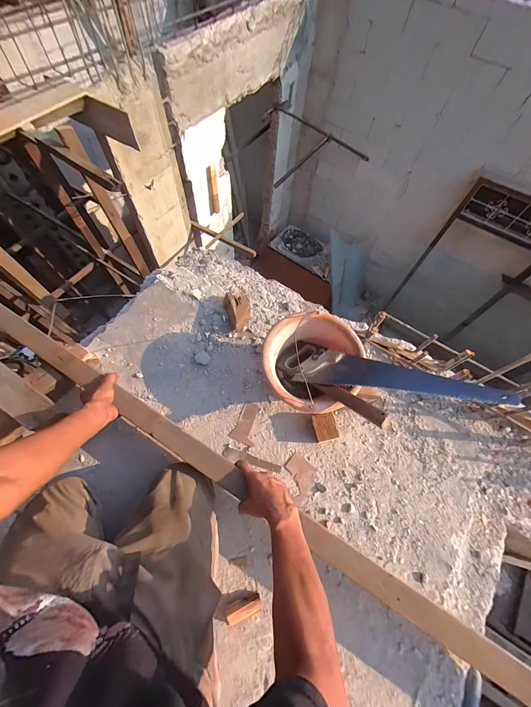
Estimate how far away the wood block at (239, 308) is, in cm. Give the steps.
Opposite edges: (228, 290), (242, 330)
Physical span: about 13.5 cm
Span in the image = sqrt((242 - 228)^2 + (330 - 290)^2) = 42 px
Focal length: about 270 px
Depth = focal length * physical span / span in the image = 270 * 13.5 / 42 = 86.8 cm
